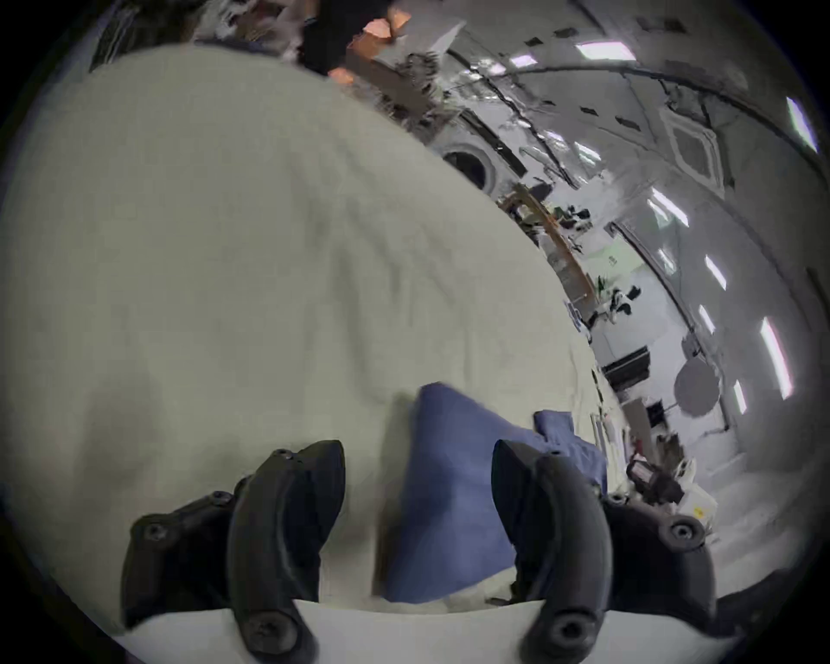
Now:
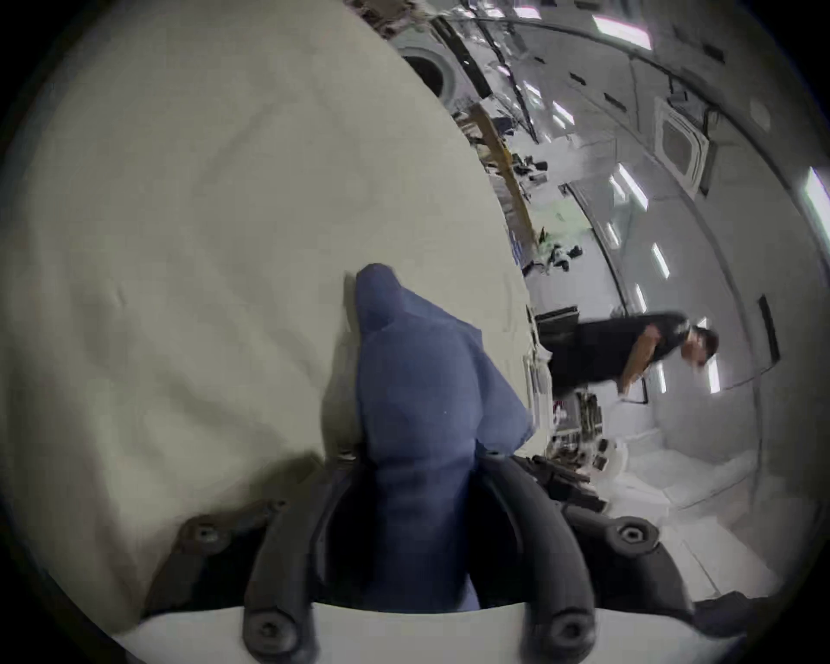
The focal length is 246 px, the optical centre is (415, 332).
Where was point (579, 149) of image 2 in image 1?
[612, 184]
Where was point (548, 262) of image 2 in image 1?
[610, 309]
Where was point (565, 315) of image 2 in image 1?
[636, 358]
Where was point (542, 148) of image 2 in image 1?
[580, 193]
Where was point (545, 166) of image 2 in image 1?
[587, 213]
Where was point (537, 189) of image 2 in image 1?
[585, 236]
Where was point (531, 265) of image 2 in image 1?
[595, 315]
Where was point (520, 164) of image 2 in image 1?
[564, 217]
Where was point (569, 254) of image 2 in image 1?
[629, 296]
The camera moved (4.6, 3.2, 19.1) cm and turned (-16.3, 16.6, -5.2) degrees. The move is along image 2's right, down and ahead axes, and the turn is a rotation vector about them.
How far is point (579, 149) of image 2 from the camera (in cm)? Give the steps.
In image 1: (612, 184)
Lens distortion: too large to triangulate
Depth by eye: about 430.7 cm
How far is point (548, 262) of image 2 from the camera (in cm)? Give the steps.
In image 1: (610, 309)
Lens distortion: too large to triangulate
Depth by eye: about 360.2 cm
